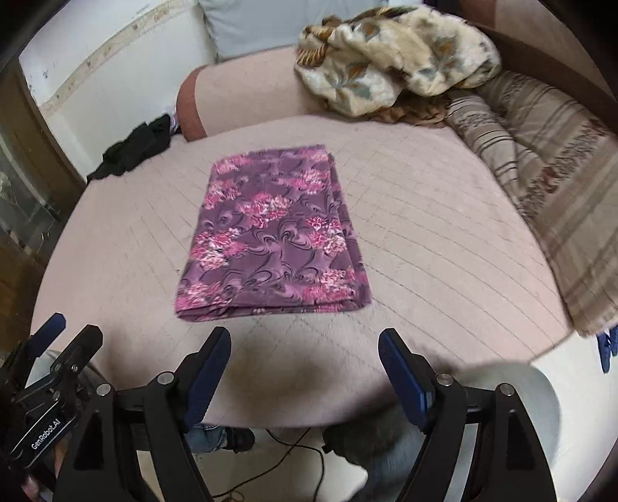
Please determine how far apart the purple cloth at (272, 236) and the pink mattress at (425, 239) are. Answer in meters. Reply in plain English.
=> distance from the purple cloth at (272, 236) to the pink mattress at (425, 239) is roughly 0.193 meters
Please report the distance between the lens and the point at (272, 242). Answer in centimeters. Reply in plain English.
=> The point at (272, 242) is at a depth of 27.0 centimeters.
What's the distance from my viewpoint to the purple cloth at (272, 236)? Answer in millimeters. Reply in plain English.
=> The purple cloth at (272, 236) appears at a camera distance of 276 millimeters.
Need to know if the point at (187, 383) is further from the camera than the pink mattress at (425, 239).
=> no
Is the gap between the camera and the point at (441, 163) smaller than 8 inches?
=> no
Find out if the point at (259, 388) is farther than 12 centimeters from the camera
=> yes
